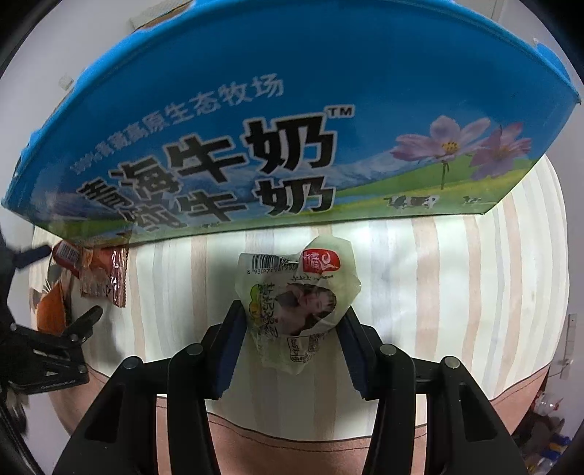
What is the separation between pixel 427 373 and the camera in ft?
0.20

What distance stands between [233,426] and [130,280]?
0.458ft

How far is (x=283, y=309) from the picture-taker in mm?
100

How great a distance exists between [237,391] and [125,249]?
14.2 cm

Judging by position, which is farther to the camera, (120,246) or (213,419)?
(120,246)

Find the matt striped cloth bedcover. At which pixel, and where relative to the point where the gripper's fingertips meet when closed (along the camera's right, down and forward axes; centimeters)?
(456, 278), offset (9.9, -1.7, -2.1)

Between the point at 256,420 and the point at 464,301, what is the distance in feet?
0.51

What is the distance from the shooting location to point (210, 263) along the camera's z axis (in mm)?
139

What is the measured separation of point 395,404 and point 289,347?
0.07m

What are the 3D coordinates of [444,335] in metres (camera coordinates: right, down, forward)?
(0.092, 0.053, 0.104)

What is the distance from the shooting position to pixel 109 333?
0.15 metres

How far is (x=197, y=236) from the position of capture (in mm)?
144

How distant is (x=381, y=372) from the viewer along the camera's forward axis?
0.215 feet

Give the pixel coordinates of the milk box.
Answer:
[256,128]

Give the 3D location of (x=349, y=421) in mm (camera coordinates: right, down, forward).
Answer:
(36, 109, 106)

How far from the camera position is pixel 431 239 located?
0.12 m

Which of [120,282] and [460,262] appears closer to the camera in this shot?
[460,262]

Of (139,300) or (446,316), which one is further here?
(139,300)

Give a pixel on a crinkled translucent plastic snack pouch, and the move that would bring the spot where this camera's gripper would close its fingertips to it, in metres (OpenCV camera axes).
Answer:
(298, 292), offset (0.002, -0.016, -0.031)

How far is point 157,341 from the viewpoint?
139 mm
